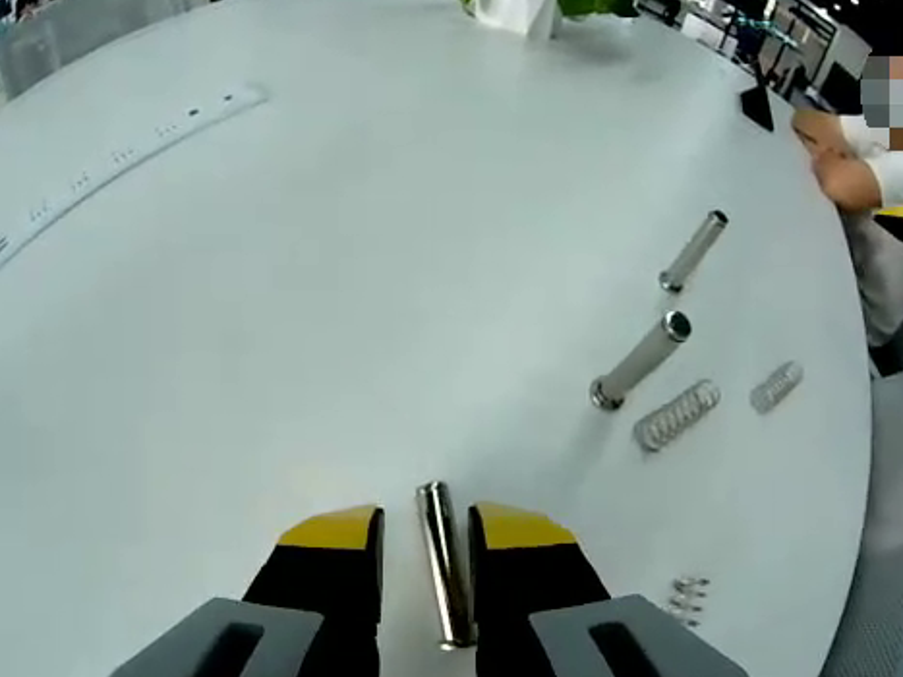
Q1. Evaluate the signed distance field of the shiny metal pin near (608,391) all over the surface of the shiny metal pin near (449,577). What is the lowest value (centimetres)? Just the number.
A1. 7.3

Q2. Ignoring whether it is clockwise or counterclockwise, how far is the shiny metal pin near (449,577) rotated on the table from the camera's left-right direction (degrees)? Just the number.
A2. 78

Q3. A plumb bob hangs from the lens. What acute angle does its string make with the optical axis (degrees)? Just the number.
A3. 33

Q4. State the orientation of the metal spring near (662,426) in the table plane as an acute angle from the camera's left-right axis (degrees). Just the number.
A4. 23

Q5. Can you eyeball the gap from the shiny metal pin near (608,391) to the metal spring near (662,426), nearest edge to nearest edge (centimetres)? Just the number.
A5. 1.1

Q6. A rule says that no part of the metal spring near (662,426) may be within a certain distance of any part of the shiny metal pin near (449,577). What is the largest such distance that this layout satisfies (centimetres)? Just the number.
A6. 8.5

